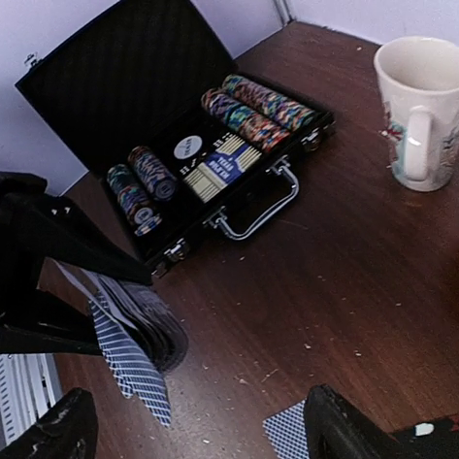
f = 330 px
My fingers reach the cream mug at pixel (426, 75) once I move 8.7 inches to the right, 5.1 inches up and 8.4 inches forward.
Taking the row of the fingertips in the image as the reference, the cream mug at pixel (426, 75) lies above it.
